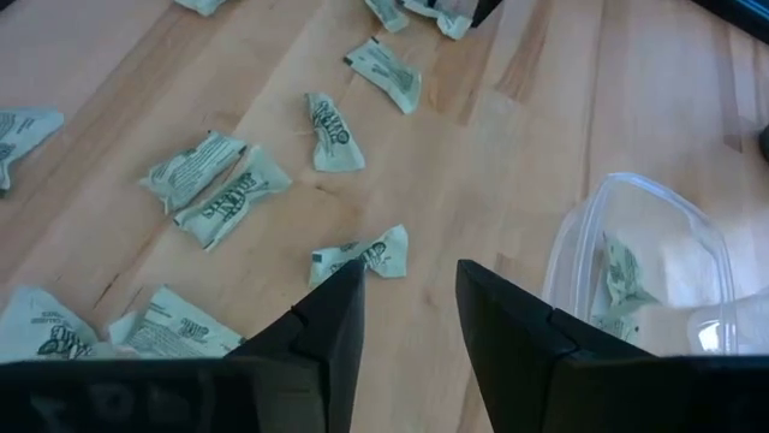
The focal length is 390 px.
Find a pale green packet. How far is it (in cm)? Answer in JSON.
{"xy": [375, 61], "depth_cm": 27.3}
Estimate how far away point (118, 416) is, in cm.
3.5
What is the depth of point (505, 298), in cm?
8.2
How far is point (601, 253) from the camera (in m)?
0.269
